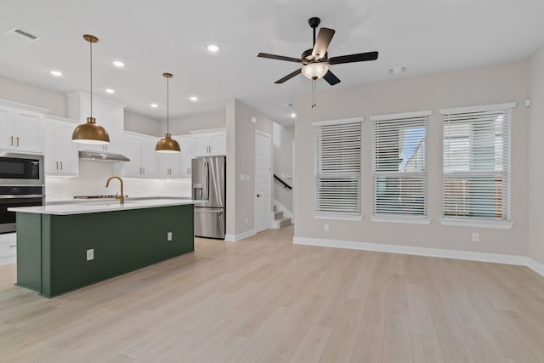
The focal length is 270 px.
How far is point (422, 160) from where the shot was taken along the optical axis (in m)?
4.53

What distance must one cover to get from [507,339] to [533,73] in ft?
12.4

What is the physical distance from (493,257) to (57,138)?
7.53 m

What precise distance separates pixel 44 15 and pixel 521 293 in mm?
5960

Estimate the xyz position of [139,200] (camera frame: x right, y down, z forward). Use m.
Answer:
(-3.08, 0.44, 6.29)

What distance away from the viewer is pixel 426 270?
12.3 ft

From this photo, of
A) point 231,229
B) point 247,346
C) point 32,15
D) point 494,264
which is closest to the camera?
point 247,346

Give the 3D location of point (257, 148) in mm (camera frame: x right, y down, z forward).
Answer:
(-366, -815, 6645)

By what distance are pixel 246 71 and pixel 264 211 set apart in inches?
146

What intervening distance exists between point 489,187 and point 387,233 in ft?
5.44

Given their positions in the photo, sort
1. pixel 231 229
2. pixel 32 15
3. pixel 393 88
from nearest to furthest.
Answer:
pixel 32 15 → pixel 393 88 → pixel 231 229

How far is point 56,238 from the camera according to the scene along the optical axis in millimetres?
2924

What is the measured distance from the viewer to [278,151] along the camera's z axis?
342 inches

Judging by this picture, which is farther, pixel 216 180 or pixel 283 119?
pixel 283 119

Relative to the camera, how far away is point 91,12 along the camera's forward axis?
282 cm

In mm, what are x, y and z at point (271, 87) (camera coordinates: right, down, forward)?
(-8, -1751, 5020)

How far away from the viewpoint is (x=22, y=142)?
14.1 feet

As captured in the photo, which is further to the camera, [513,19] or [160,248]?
[160,248]

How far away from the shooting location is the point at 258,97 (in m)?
5.61

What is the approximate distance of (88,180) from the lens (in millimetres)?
5762

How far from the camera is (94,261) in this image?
328 centimetres

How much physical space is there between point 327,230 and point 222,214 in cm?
226

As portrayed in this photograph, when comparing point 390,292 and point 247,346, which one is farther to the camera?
point 390,292
